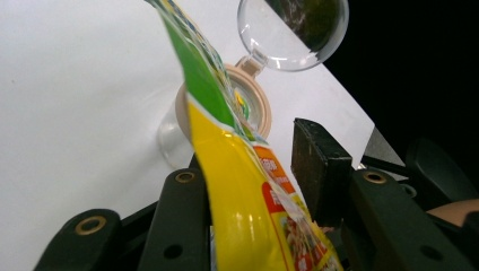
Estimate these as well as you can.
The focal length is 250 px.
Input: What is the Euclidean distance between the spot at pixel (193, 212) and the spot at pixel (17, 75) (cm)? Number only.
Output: 24.9
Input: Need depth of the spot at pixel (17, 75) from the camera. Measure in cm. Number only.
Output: 21.3
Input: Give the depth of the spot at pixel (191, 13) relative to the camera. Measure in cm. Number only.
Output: 33.0
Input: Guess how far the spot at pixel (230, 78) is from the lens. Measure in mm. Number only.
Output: 210
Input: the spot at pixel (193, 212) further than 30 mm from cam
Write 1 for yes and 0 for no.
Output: 1
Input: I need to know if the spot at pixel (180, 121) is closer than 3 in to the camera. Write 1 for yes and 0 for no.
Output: 0
